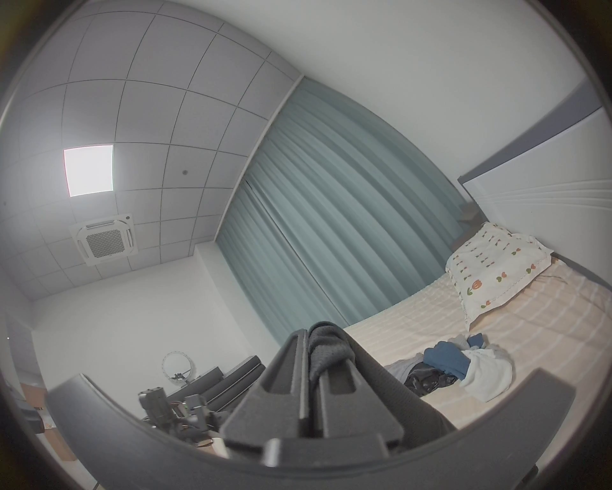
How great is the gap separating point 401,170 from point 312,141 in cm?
100.2

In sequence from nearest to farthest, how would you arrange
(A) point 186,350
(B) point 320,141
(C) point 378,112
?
(C) point 378,112 < (B) point 320,141 < (A) point 186,350

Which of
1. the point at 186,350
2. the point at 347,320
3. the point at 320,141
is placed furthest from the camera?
the point at 186,350

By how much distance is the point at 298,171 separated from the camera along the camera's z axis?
1847 millimetres

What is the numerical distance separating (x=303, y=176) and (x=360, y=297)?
1.49 m

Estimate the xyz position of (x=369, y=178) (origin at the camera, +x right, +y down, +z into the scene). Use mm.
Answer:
(603, -636, 1427)

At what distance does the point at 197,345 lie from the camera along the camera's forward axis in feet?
7.47

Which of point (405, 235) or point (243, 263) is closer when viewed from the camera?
point (405, 235)

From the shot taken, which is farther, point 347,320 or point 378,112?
point 347,320

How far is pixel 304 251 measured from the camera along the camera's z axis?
6.617ft

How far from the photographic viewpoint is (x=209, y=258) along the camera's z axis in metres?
3.04

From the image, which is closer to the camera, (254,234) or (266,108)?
(266,108)

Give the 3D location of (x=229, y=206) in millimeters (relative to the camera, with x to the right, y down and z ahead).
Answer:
(-1358, -710, 2763)

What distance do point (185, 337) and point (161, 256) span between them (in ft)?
5.12

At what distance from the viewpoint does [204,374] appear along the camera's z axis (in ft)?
6.30

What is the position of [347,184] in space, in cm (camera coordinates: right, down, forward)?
(42.2, -61.0, 155.8)

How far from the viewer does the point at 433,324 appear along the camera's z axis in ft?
2.09

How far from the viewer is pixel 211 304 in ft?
9.39

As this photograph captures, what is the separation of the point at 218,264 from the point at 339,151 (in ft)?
9.68

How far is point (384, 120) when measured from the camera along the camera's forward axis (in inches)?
46.39

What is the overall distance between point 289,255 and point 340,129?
1.61m

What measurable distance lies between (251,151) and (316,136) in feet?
3.47

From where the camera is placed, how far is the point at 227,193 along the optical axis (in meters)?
2.54
